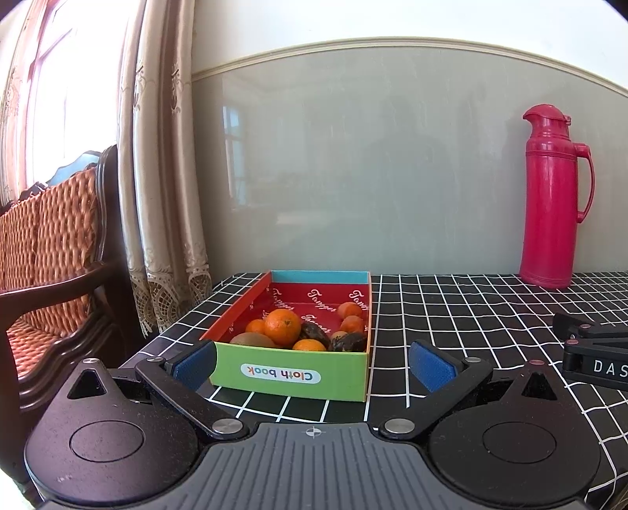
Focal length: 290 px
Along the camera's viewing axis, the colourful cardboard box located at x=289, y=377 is 26.4 cm out.
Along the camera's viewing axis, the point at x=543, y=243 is 46.9 cm out.
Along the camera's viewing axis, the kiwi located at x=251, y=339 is 28.9 cm out.
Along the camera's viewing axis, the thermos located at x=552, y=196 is 43.3 cm out.
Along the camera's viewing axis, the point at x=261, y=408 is 26.1 cm out.
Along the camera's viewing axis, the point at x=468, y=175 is 56.6 cm out.
